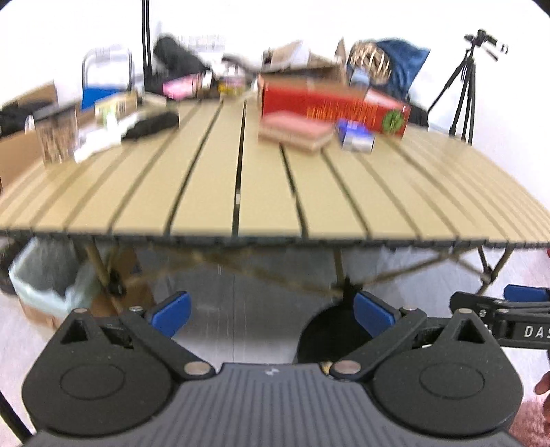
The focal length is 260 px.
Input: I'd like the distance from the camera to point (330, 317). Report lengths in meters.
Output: 0.42 meters
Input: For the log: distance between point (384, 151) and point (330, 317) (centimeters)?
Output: 31 centimeters
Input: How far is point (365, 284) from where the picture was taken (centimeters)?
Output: 40 centimeters
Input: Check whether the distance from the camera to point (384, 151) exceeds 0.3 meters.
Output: Yes
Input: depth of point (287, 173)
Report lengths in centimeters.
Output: 30 centimeters
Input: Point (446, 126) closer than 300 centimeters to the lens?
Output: Yes
